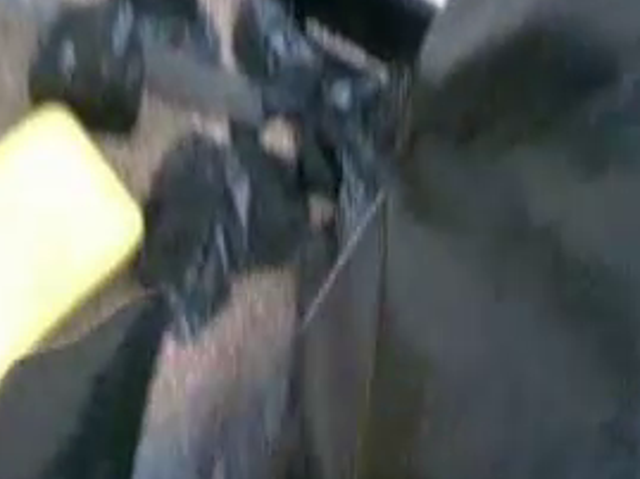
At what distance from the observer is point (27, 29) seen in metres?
0.425

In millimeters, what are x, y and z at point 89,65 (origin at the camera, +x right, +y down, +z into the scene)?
(-118, -65, 399)

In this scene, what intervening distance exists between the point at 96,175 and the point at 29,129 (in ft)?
0.114

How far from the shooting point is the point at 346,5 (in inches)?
19.96

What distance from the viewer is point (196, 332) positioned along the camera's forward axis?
41.0 cm

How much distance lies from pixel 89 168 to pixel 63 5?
0.067 metres

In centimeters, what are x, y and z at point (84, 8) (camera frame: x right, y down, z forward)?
(-12.0, -8.7, 40.0)

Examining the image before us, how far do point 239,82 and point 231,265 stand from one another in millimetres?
89

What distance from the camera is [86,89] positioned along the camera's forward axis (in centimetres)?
40.0

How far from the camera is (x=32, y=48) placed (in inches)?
16.64

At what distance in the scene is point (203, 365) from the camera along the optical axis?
408 mm

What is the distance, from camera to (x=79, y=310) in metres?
0.381

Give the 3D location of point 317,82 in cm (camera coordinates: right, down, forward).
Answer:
(-0.2, -7.3, 50.0)

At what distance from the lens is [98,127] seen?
0.415 meters

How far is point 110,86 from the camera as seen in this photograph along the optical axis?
1.338 ft
